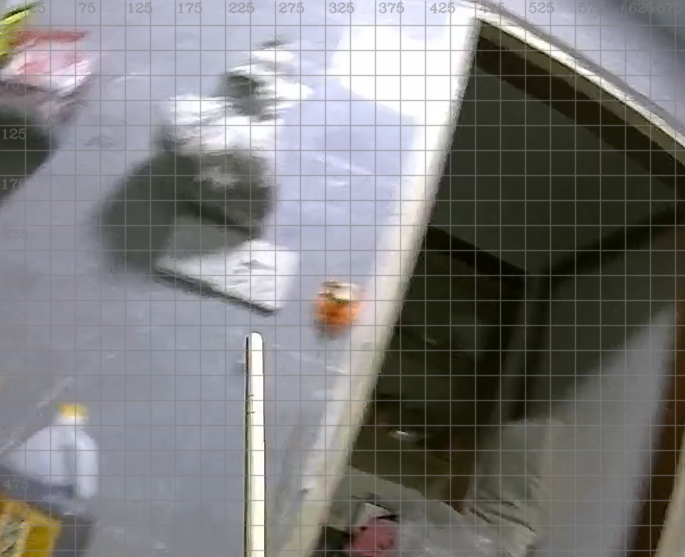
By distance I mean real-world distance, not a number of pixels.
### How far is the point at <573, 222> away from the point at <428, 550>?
4.2 feet

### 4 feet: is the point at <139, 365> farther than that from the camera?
no

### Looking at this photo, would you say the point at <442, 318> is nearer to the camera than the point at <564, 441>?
no

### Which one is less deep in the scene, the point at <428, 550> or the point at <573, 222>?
the point at <428, 550>

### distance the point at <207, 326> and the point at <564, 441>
4.4 feet

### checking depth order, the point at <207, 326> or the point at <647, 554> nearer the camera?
the point at <207, 326>

